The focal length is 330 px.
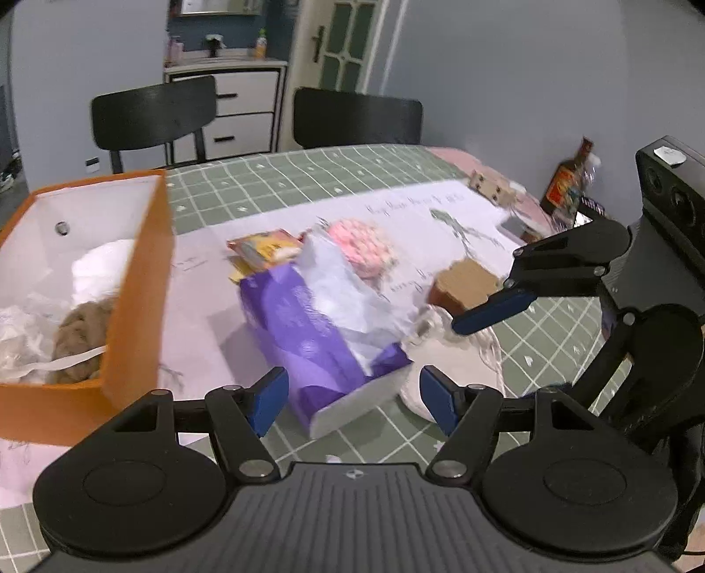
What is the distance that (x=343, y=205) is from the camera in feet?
1.859

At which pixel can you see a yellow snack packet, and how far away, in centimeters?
[265,247], 39.8 centimeters

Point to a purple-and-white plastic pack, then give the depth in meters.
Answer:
[322,325], 0.258 meters

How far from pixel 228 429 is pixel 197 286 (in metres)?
0.340

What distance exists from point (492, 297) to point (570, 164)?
77.2 centimetres

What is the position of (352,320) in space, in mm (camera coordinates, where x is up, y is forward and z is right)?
(-21, 259, -2)

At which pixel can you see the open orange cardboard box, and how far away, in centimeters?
[136, 282], 23.8 centimeters

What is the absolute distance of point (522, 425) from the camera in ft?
0.260

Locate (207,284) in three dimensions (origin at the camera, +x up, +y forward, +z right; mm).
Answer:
(12, 374, -182)

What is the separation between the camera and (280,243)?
40.9 cm

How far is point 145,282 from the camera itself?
0.867 ft

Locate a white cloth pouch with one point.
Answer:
(445, 366)

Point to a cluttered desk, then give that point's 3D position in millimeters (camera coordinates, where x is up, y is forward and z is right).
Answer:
(308, 176), at (234, 621, -94)

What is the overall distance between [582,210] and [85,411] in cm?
85.4

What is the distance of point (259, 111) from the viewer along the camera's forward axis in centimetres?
183.8

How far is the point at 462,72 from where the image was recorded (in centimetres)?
90.4

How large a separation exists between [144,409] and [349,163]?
0.711 meters

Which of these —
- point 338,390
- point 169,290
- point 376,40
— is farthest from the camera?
point 376,40

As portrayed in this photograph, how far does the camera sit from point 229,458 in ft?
0.197

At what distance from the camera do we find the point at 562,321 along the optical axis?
45.9cm

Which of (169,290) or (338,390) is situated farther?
(169,290)

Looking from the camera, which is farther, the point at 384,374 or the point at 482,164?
the point at 482,164
